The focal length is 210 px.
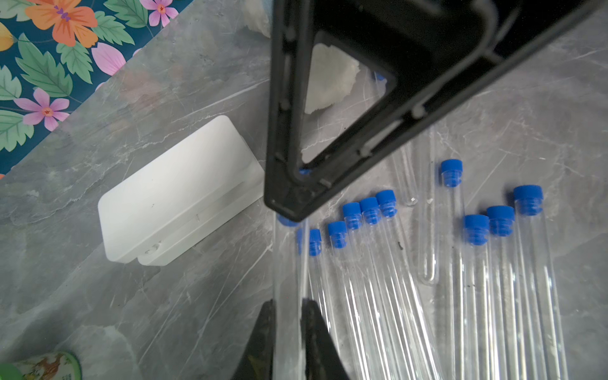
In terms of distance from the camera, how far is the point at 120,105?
1.057ft

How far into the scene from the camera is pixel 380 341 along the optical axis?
0.528ft

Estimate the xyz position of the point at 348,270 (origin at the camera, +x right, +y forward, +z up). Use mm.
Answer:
(46, 183, -64)

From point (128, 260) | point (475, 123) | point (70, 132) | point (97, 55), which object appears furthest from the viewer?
point (97, 55)

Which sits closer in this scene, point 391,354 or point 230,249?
point 391,354

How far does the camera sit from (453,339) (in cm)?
15.3

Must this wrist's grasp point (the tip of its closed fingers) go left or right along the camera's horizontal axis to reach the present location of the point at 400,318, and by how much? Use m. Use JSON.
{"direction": "right", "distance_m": 0.081}

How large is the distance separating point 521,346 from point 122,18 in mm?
607

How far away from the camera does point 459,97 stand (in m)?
0.048

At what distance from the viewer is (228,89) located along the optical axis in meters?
0.287

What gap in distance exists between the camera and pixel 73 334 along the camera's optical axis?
211 millimetres

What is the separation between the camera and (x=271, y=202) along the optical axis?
0.071 metres

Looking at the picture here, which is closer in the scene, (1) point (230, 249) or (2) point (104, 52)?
(1) point (230, 249)

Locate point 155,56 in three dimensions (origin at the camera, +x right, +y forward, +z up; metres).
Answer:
(-0.229, 0.349, 0.207)

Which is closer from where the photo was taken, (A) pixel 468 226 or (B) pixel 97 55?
(A) pixel 468 226

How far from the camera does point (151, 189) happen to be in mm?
186

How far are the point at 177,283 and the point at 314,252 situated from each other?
0.137 metres

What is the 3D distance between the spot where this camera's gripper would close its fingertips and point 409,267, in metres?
0.123

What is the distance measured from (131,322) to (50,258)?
0.144 meters

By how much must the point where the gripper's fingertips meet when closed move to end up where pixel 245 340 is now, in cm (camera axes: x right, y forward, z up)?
(-4.1, 8.4, -6.8)

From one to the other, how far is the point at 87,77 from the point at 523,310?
0.607m

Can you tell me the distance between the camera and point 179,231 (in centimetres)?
19.8

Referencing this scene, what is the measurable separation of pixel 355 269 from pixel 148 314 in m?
0.198

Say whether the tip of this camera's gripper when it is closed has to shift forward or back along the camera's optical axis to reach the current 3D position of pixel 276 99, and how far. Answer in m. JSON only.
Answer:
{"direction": "back", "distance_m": 0.037}

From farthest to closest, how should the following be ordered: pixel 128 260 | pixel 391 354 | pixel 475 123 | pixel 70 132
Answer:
pixel 70 132 > pixel 475 123 > pixel 128 260 > pixel 391 354

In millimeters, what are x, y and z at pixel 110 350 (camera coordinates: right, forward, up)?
(-173, 199, -140)

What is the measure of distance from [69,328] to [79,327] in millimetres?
12
